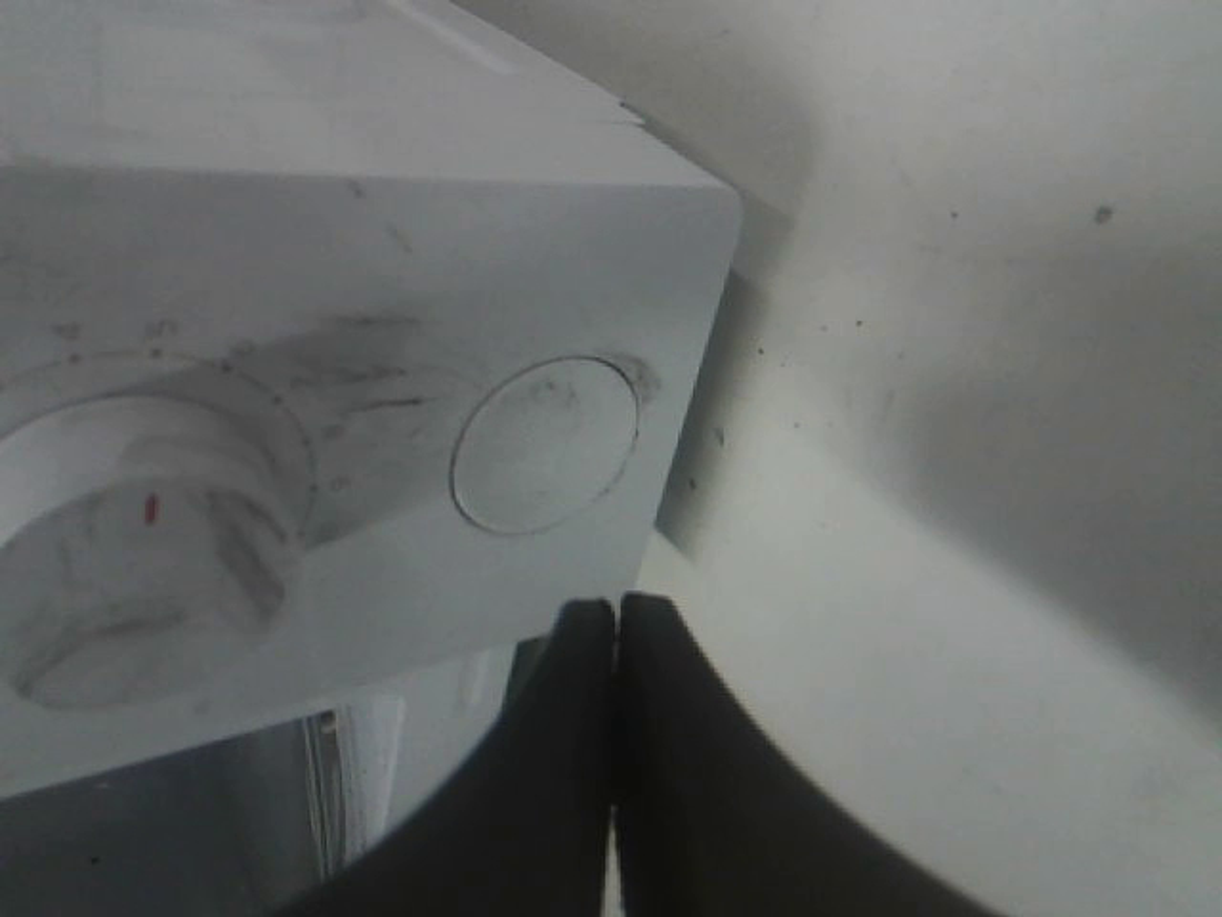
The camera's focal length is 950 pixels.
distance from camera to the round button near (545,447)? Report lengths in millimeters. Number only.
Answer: 159
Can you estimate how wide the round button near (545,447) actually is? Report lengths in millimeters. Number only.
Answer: 35
